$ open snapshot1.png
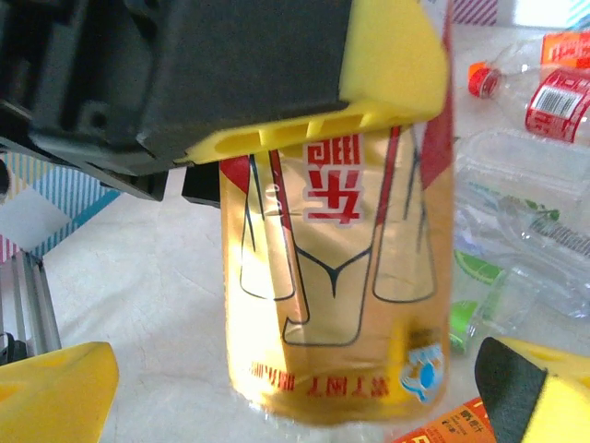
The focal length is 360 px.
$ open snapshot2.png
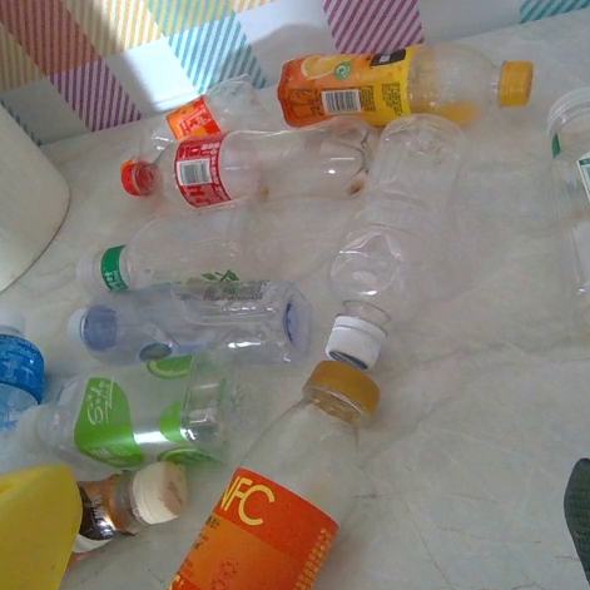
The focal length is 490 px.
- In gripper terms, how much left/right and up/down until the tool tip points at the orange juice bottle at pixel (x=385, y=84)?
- Approximately 5.1 cm to the right and 5.6 cm up.
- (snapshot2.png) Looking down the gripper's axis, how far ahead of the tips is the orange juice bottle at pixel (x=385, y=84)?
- It's 34.5 cm.
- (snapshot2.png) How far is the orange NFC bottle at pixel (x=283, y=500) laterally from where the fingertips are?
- About 1.6 cm to the left.
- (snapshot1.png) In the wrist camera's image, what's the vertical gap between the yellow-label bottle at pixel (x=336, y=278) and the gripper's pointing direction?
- Shift 2.3 cm up to line up.
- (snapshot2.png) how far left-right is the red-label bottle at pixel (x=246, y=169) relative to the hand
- Maybe 5.8 cm to the left.
